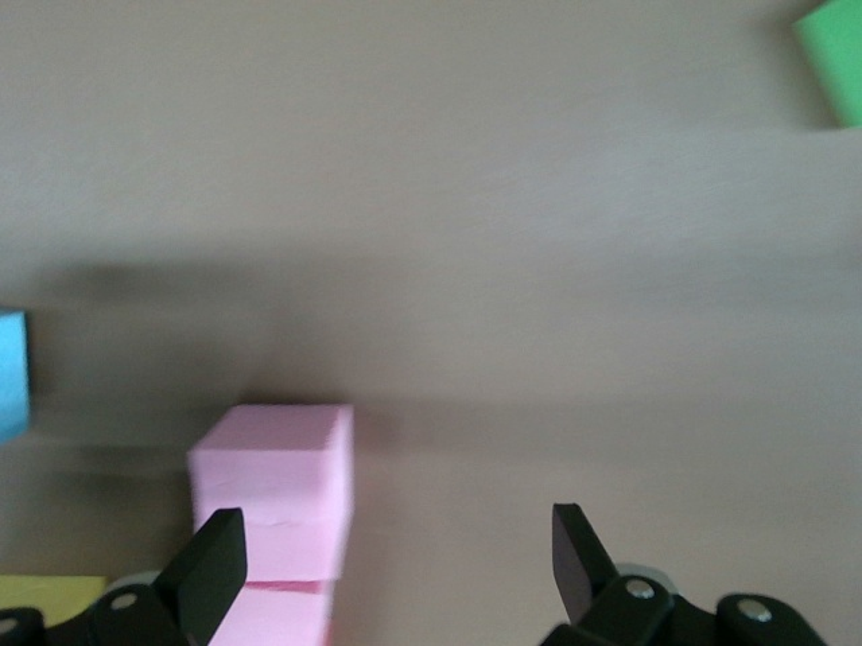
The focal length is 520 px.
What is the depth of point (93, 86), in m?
0.248
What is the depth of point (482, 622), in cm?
30.9
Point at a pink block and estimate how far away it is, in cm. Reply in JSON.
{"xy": [276, 463], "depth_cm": 22.0}
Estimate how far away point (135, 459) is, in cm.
28.1
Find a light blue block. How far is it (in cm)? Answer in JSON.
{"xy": [14, 329], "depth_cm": 26.0}
